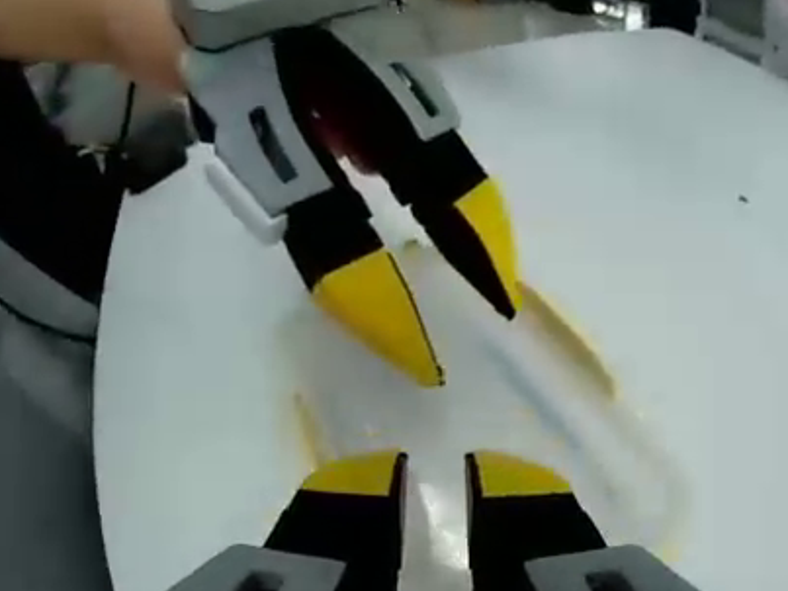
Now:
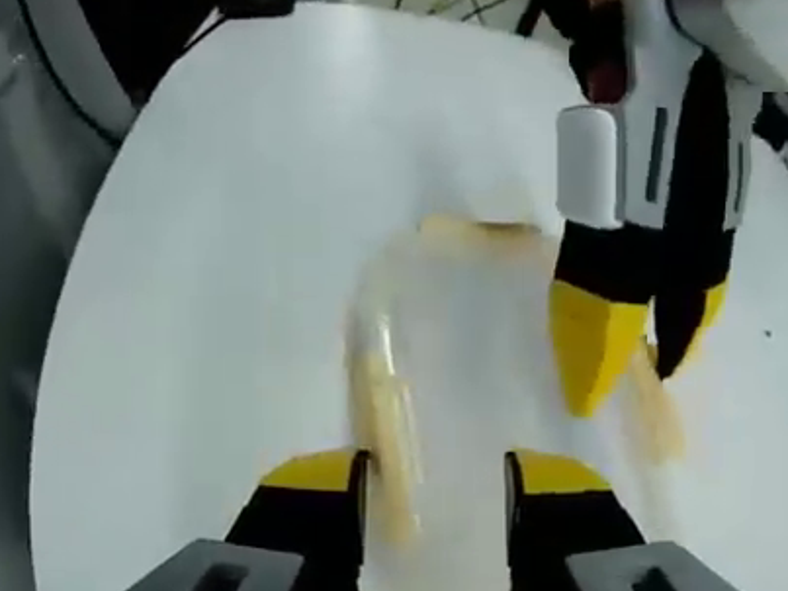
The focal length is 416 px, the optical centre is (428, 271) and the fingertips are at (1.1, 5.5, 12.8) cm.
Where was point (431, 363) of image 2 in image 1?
[361, 396]
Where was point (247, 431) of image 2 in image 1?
[240, 501]
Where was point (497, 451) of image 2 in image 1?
[458, 452]
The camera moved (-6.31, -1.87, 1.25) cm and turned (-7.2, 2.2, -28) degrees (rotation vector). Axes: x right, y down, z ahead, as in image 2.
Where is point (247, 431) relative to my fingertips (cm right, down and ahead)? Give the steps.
Same point in image 1: (240, 501)
Lens distortion: too large to triangulate
Depth: about 17.2 cm
Right of the camera: about -8.5 cm
Down from the camera: about 7.5 cm
Offset = (right, down, depth) - fingertips = (-8.5, 7.5, 17.2) - (1.1, 5.5, 12.8) = (-9.6, 2.0, 4.4) cm
Would the fingertips close on that exact spot? no
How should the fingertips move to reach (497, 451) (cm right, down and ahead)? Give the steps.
Same point in image 1: (458, 452)
Lens distortion: too large to triangulate
Depth: about 19.8 cm
Right of the camera: about 3.6 cm
Down from the camera: about 9.3 cm
Offset = (right, down, depth) - fingertips = (3.6, 9.3, 19.8) - (1.1, 5.5, 12.8) = (2.5, 3.8, 7.0) cm
Would the fingertips close on that exact spot? no
